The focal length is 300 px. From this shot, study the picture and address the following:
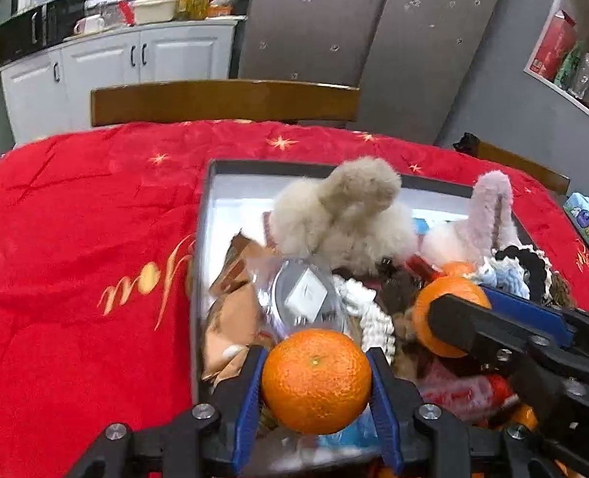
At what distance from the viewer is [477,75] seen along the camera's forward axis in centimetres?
99.5

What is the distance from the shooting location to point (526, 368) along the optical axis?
6.7 cm

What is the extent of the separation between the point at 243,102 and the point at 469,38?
103.5 cm

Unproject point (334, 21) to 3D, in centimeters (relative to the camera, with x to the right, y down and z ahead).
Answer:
(12.1, -75.9, 84.0)

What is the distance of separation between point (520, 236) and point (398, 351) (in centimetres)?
21.9

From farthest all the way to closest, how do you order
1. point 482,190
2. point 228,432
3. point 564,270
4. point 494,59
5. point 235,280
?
point 494,59
point 564,270
point 482,190
point 235,280
point 228,432

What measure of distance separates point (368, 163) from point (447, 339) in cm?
9.9

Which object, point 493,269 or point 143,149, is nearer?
point 493,269

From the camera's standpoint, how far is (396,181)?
158mm

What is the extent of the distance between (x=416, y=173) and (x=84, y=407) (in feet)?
1.304

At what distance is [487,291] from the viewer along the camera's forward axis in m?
0.123

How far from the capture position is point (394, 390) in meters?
0.083

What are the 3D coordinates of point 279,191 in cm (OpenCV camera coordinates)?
(-1.3, -4.0, 25.2)

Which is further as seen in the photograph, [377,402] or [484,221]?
[484,221]

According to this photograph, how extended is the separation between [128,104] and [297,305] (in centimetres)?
48.2

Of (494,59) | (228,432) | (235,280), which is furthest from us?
(494,59)

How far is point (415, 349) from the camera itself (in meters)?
0.163

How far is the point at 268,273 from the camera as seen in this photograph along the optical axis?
154mm

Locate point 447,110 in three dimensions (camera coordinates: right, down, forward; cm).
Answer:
(66.0, -59.7, 114.0)

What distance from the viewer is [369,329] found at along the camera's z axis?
171 mm

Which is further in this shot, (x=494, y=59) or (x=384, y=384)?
(x=494, y=59)

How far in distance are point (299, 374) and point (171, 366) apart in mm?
97

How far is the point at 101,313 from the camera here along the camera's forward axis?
0.162 m
